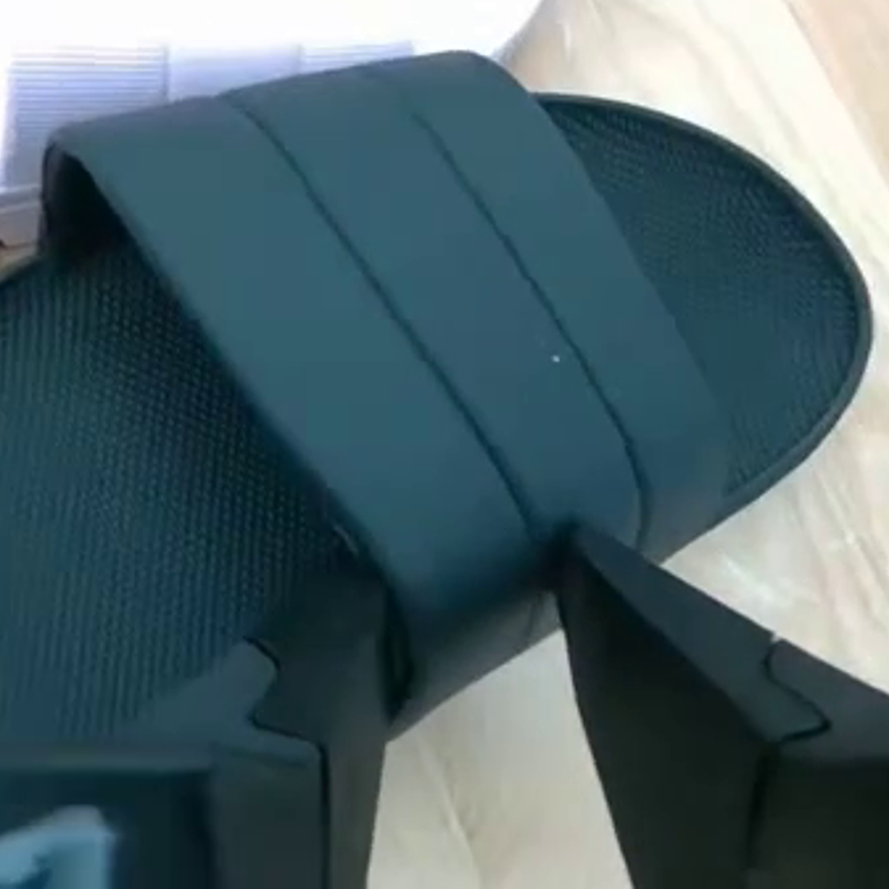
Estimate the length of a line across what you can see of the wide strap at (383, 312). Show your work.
True size ≈ 7.5 cm
Edges: (237, 94), (545, 555)
Size in pixels = √((545 − 237)² + (555 − 94)²) = 554 px
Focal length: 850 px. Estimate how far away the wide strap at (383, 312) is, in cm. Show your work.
Depth = focal length × true size ÷ size in pixels = 850 × 7.5 ÷ 554 = 11.5 cm
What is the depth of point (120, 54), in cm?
12.5
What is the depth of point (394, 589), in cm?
9.6
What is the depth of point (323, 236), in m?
0.111
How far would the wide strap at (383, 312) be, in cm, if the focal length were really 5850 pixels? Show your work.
Depth = focal length × true size ÷ size in pixels = 5850 × 7.5 ÷ 554 = 79.2 cm
